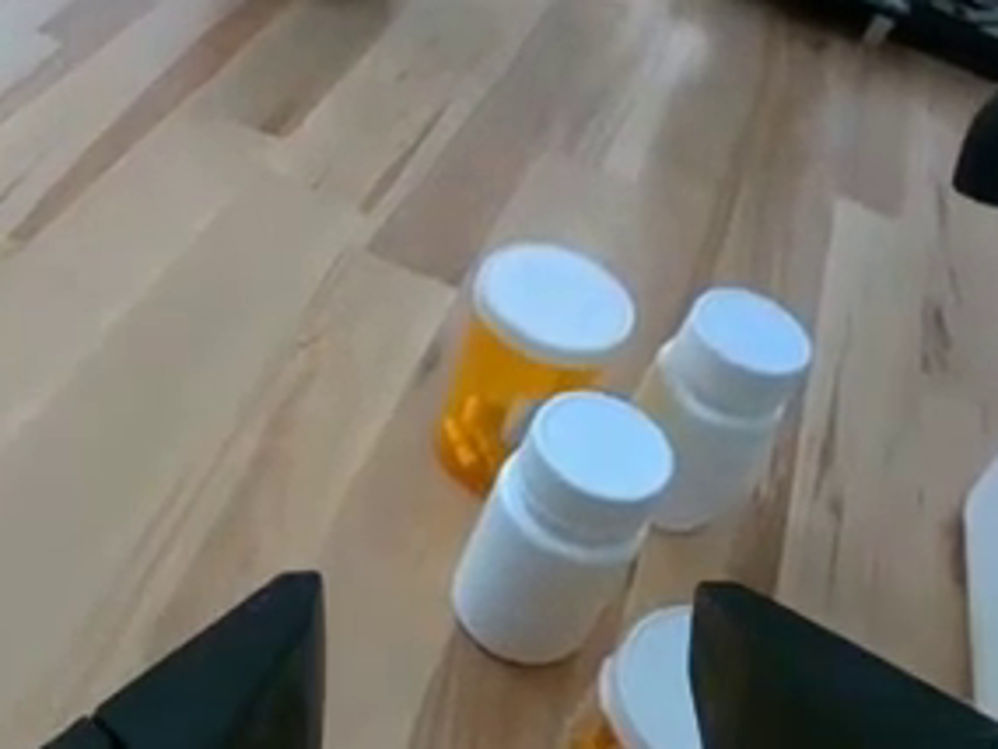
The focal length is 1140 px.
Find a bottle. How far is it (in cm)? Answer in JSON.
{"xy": [558, 537], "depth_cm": 27.5}
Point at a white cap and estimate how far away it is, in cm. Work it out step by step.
Position in the image: (558, 309)
Opposite edges: (479, 267), (623, 339)
Apparent size = √((623 − 479)² + (339 − 267)²) = 161 px
True size ≈ 4.5 cm
Distance from the camera = focal length × true size / apparent size = 1140 × 4.5 / 161 = 31.9 cm
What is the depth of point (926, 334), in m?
0.47
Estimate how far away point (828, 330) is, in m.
0.45
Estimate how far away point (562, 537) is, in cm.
27.5
